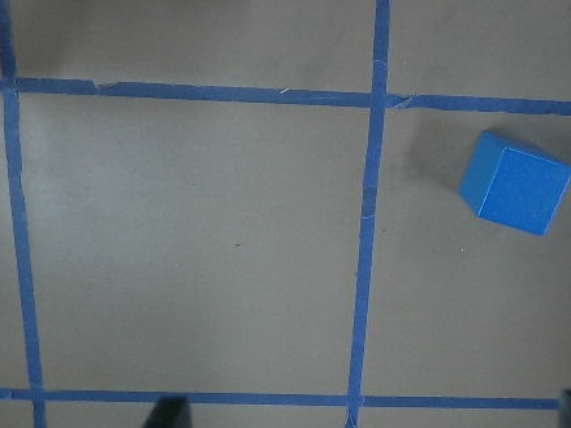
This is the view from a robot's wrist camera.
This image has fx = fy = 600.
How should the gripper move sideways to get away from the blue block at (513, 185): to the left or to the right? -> left
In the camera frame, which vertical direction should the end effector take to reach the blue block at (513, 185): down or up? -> up
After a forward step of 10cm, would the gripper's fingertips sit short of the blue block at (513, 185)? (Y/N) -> Y
